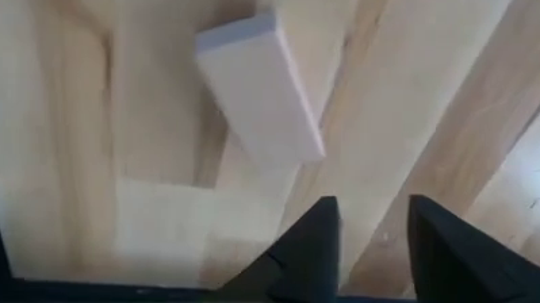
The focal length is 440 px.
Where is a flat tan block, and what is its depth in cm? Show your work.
Pixel: (260, 84)
Endpoints: (221, 110), (300, 80)
Size in the image = sqrt((300 - 221)^2 + (110 - 80)^2) = 85 px
True size: about 3.6 cm
Distance = focal length * true size / size in the image = 440 * 3.6 / 85 = 18.6 cm
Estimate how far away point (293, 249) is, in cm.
7.6
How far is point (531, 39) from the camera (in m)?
0.182
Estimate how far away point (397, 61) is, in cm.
18.2
